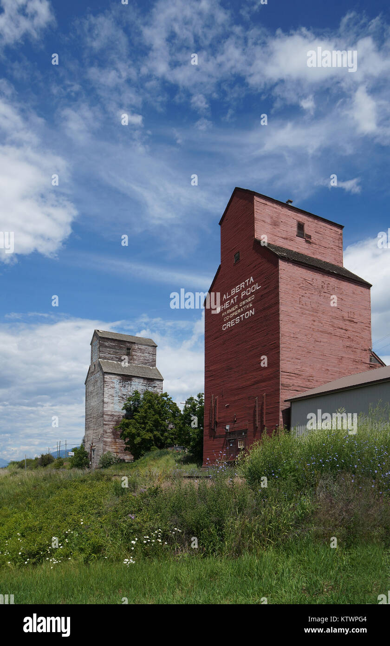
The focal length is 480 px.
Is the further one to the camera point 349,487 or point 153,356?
point 153,356

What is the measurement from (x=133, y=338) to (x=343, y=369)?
32954 millimetres

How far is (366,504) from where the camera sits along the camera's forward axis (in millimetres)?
9648

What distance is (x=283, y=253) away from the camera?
26.6 metres

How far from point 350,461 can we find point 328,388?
10.7 meters

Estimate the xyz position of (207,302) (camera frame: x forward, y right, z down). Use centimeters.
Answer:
(3272, 88, -142)

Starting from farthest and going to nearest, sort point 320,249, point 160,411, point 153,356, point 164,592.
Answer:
point 153,356, point 160,411, point 320,249, point 164,592

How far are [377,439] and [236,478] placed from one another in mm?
3882

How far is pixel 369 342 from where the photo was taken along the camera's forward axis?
28.4 metres

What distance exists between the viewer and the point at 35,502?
16828mm

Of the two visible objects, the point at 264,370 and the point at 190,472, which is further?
the point at 264,370

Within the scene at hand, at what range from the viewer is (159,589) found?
7242mm

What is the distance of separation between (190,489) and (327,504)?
3462mm

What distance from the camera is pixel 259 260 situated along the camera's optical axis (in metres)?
27.3

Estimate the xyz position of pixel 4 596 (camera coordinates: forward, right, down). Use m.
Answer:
(7.43, -2.97, 4.27)

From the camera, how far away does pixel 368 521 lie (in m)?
9.20

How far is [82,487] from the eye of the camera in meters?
17.8

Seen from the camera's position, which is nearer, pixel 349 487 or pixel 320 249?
pixel 349 487

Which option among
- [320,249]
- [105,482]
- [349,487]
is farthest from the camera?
[320,249]

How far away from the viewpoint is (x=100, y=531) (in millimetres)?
10969

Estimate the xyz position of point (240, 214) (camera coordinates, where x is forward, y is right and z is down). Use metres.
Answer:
(30.31, 2.91, -6.91)

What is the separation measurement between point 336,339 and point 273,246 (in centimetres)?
648
